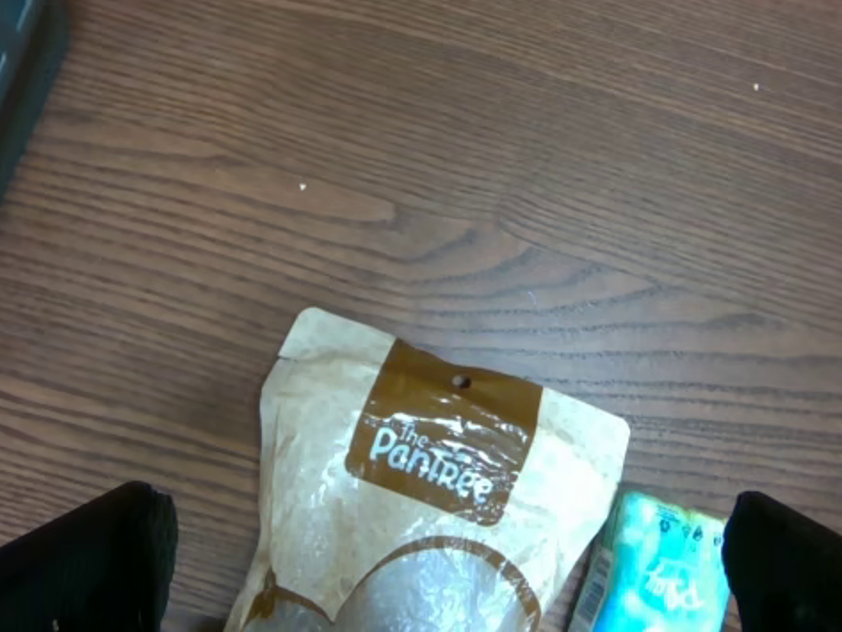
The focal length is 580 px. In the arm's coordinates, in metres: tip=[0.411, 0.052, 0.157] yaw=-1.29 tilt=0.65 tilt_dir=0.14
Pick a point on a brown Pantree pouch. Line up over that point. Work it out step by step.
Brown Pantree pouch: at (440, 469)
Going straight down, the gripper lands at: (406, 461)
Error right in the picture ≈ 0.013 m
Error up in the picture ≈ -0.004 m
Picture right, in the arm's axes = (cos(yaw), sin(yaw)) = (cos(-1.29), sin(-1.29)) = (0.277, -0.961)
Picture up, in the arm's axes = (-sin(yaw), cos(yaw)) = (0.961, 0.277)
Move = error right × picture right + error up × picture up = 0.013 × (0.277, -0.961) + (-0.004) × (0.961, 0.277) = (0.000, -0.014) m
Target = tip + move = (0.411, 0.052) + (0.000, -0.014) = (0.411, 0.038) m
Length of the move = √(0.000² + (-0.014)²) = 0.014 m
Lined up before moving (within 0.02 m)? 0.014 < 0.02, so yes
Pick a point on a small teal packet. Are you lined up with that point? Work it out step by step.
Small teal packet: at (654, 590)
Going straight down, the gripper lands at: (406, 461)
Error right in the picture ≈ 0.100 m
Error up in the picture ≈ -0.051 m
Picture right, in the arm's axes = (cos(yaw), sin(yaw)) = (cos(-1.29), sin(-1.29)) = (0.277, -0.961)
Picture up, in the arm's axes = (-sin(yaw), cos(yaw)) = (0.961, 0.277)
Move = error right × picture right + error up × picture up = 0.100 × (0.277, -0.961) + (-0.051) × (0.961, 0.277) = (-0.021, -0.110) m
Target = tip + move = (0.411, 0.052) + (-0.021, -0.110) = (0.390, -0.058) m
Length of the move = √((-0.021)² + (-0.110)²) = 0.112 m
Lined up (within 0.02 m)? 0.112 ≥ 0.02, so no
